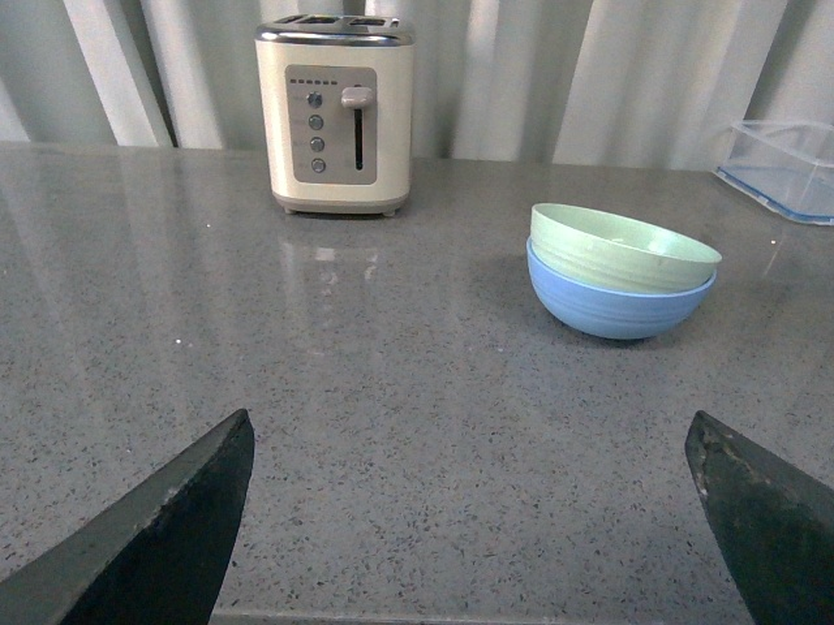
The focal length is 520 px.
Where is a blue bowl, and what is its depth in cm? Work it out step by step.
Location: (606, 313)
Endpoints: (531, 282), (692, 311)
Span in pixels = sqrt((692 - 531)^2 + (311 - 282)^2) = 164 px
True span: about 11.0 cm
Depth = focal length * true span / span in pixels = 520 * 11.0 / 164 = 34.9 cm
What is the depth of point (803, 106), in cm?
73.7
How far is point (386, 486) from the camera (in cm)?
26.9
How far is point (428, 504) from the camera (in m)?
0.260
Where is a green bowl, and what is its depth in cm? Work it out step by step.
Location: (606, 250)
Endpoints: (530, 231), (710, 276)
Span in pixels = sqrt((710 - 530)^2 + (276 - 231)^2) = 186 px
True span: about 12.3 cm
Depth = focal length * true span / span in pixels = 520 * 12.3 / 186 = 34.4 cm
